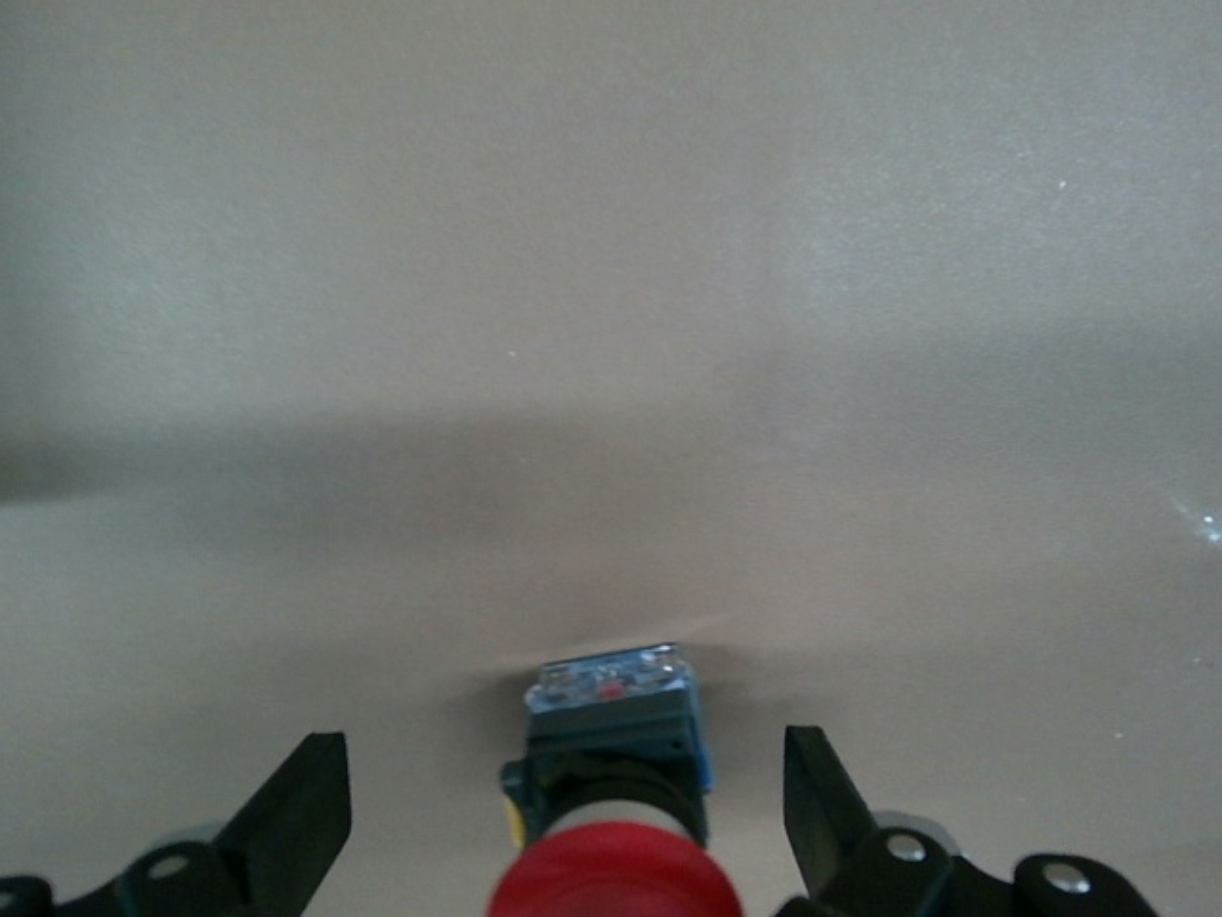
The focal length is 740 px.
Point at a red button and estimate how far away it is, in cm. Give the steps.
Location: (617, 883)
Endpoints: (508, 869), (720, 869)
Span in the image = 720 - 508 = 212 px
Real span: about 3.3 cm
Depth = focal length * real span / span in the image = 740 * 3.3 / 212 = 11.5 cm
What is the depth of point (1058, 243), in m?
0.161
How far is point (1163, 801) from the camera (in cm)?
18.3
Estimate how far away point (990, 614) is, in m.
0.175
